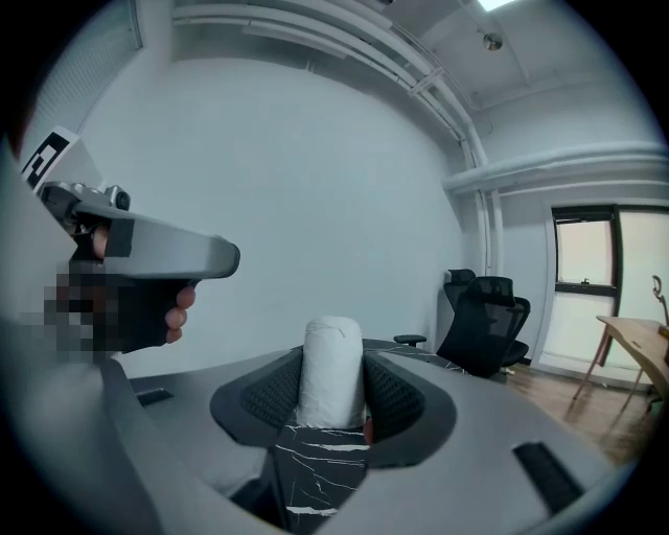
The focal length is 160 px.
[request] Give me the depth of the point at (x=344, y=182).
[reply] It's roughly 900 millimetres from the lens.
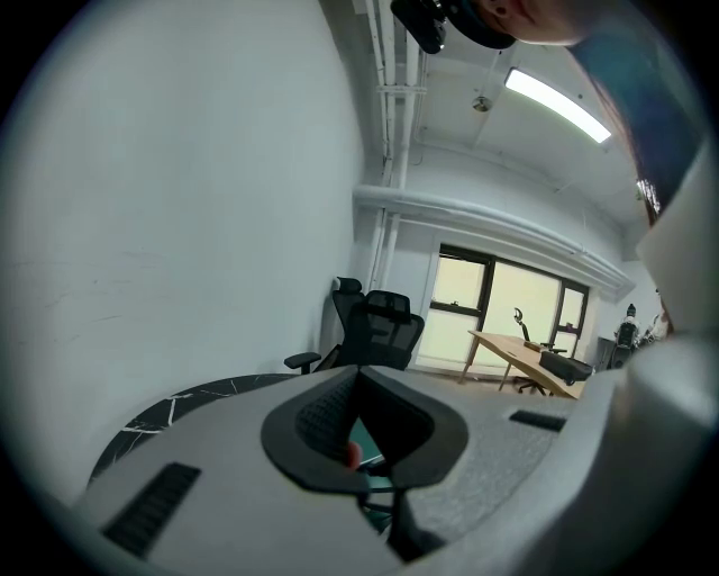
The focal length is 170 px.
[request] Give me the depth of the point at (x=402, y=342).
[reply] It's roughly 1034 millimetres from the lens.
